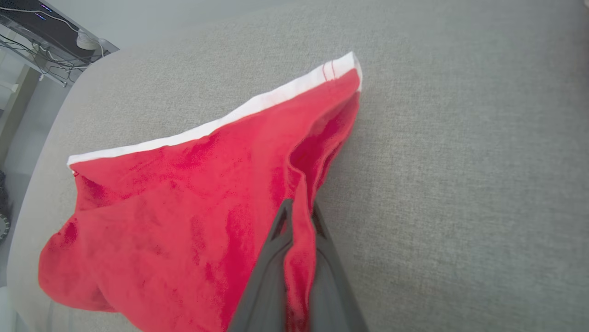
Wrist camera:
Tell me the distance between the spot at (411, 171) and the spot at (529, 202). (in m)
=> Best guess: 0.058 m.
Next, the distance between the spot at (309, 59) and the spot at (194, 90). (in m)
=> The distance is about 0.140 m.
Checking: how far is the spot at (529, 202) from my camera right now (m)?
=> About 0.109 m.
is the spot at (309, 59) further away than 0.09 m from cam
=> yep
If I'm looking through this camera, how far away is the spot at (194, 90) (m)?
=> I'd estimate 0.258 m.
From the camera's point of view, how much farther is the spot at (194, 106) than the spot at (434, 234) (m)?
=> It's 0.126 m deeper.
